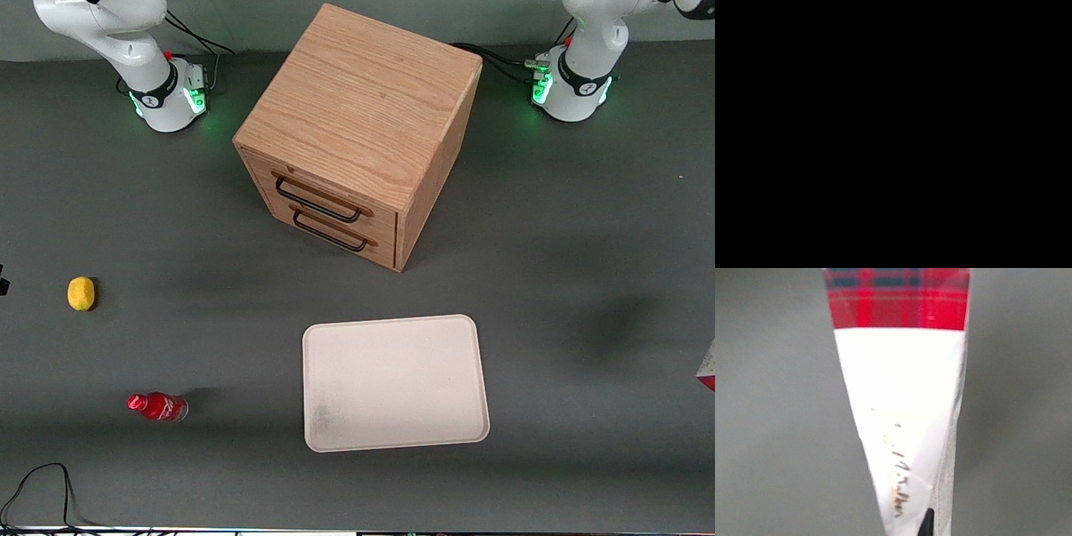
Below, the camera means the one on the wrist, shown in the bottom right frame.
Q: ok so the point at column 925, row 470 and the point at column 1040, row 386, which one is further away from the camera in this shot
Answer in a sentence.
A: Of the two, the point at column 925, row 470 and the point at column 1040, row 386, the farther is the point at column 1040, row 386.
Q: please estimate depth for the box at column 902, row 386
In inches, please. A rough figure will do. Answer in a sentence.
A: The distance from the camera to the box at column 902, row 386 is 5 in.
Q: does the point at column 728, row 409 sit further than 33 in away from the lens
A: No.
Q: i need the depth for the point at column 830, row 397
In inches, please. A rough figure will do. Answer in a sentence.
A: The range from the camera to the point at column 830, row 397 is 17 in.
